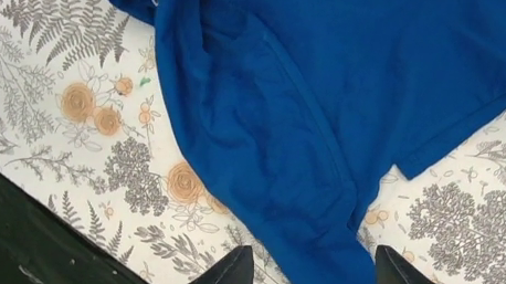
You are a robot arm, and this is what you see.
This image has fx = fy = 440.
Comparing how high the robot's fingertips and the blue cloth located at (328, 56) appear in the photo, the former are lower.
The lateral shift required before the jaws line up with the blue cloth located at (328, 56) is 1.0 cm right.
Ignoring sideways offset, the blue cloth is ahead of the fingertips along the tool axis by 24.1 cm.
